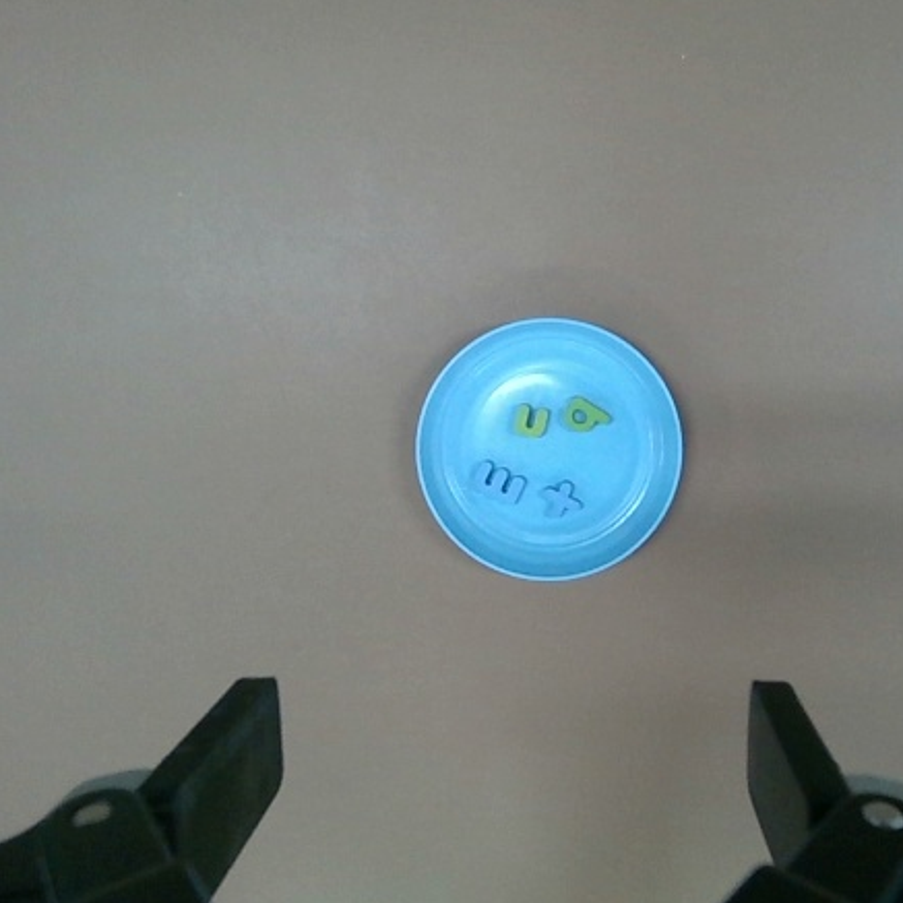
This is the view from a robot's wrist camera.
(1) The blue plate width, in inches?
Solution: 7.9 in
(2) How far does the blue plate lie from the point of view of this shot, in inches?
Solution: 24.5 in
